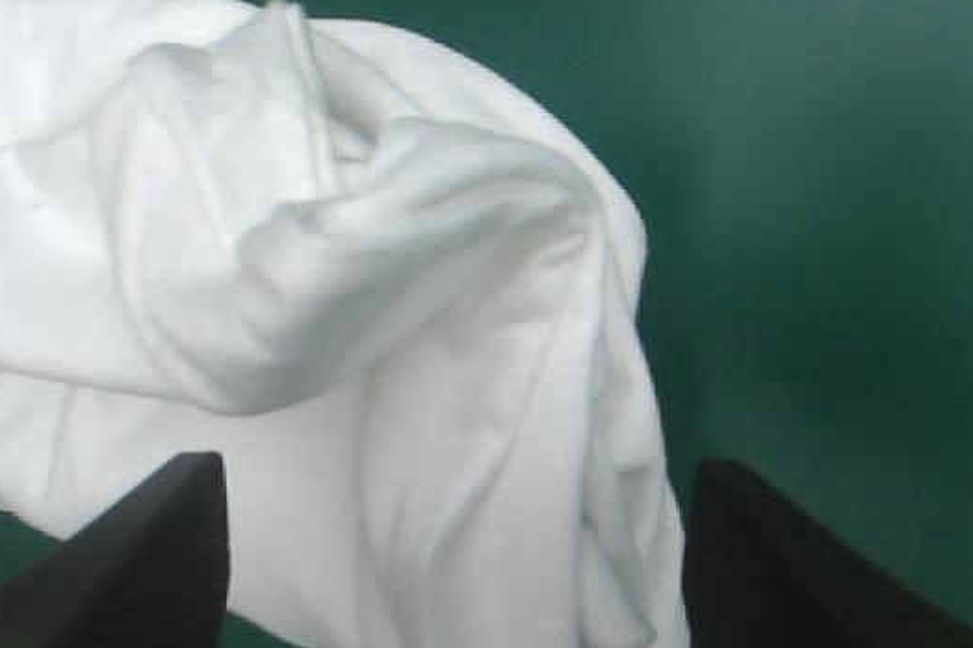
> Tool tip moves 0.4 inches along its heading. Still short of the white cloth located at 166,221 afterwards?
Yes
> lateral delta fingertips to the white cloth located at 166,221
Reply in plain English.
The off-center distance of the white cloth located at 166,221 from the gripper centerline is 43 millimeters left.
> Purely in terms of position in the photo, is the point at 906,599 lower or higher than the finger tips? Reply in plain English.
The point at 906,599 is lower in the photo.
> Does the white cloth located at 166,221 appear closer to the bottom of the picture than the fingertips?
No.
